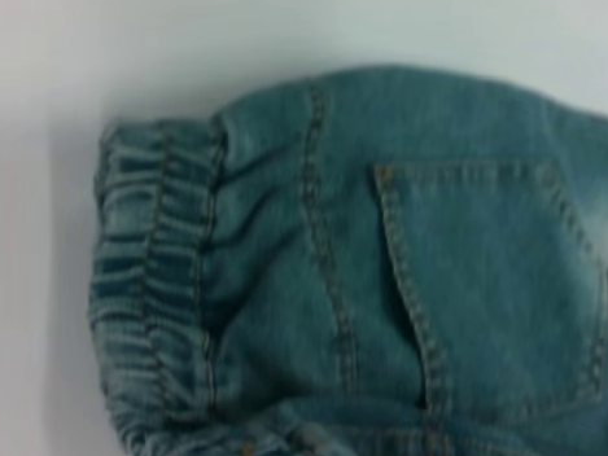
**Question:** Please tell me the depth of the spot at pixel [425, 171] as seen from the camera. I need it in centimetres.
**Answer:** Roughly 36 cm

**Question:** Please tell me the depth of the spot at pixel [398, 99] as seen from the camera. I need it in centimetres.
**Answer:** Roughly 35 cm

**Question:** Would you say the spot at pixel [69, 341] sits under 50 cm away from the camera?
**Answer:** Yes

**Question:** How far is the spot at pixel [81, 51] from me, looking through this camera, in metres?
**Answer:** Roughly 0.28 m

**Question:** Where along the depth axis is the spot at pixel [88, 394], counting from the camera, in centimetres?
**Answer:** Roughly 25 cm

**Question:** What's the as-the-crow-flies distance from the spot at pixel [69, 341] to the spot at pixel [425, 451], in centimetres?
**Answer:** Roughly 14 cm

